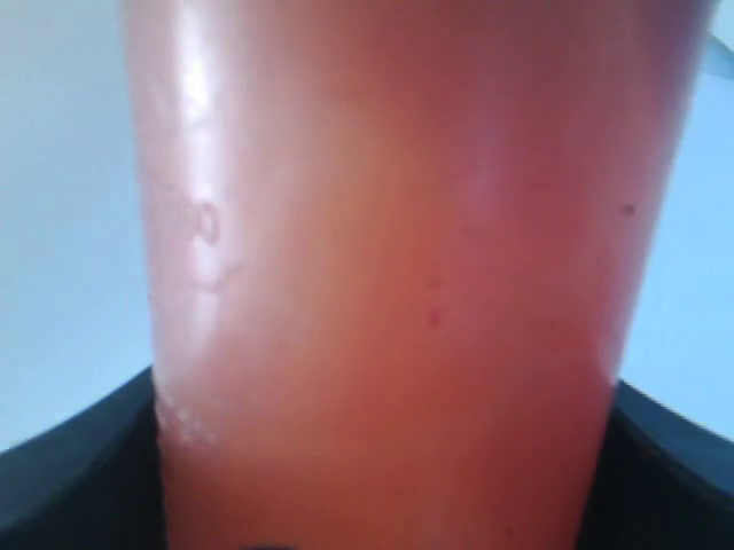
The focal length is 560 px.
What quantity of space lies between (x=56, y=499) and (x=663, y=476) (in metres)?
0.076

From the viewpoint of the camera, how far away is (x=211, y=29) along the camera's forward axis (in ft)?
0.210

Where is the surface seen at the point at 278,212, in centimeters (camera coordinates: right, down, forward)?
(-1.0, -0.4, 6.7)

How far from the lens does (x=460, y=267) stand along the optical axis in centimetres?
6.8

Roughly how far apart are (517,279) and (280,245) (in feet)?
0.097

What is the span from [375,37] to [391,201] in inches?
0.70

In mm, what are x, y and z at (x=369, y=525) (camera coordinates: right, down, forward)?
(1, 37, 77)

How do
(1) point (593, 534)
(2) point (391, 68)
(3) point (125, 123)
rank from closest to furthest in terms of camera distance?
1. (2) point (391, 68)
2. (1) point (593, 534)
3. (3) point (125, 123)

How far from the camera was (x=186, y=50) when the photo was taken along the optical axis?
6.7cm

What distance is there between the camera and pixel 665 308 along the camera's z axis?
0.337 m

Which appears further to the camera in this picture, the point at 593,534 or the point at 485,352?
the point at 593,534

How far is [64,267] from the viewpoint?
32.8cm

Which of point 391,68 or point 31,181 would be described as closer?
point 391,68

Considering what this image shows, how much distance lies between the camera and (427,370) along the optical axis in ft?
0.232

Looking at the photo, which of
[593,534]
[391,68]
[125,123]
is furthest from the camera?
[125,123]

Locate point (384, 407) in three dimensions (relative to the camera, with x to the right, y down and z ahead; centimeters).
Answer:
(0.2, 2.0, 7.2)

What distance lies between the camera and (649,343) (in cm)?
33.7

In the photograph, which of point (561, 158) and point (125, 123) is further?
point (125, 123)

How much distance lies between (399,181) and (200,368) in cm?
3.9

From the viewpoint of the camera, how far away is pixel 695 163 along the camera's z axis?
342mm

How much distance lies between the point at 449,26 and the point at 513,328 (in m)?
0.037

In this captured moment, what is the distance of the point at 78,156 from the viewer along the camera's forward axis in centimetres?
31.3

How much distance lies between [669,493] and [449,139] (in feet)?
0.179
